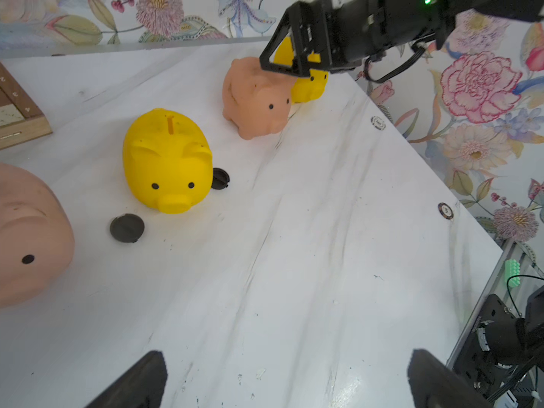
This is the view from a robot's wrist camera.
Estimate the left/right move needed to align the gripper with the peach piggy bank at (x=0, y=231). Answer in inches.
Left by 8.4 inches
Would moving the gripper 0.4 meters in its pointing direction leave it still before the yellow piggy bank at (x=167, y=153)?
No
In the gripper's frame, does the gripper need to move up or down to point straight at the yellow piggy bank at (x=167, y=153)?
Up
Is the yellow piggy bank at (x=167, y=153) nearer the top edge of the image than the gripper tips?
Yes
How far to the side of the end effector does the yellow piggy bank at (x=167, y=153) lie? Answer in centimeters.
Left by 12.7 centimeters
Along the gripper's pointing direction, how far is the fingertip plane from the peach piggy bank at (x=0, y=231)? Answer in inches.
4.1 inches
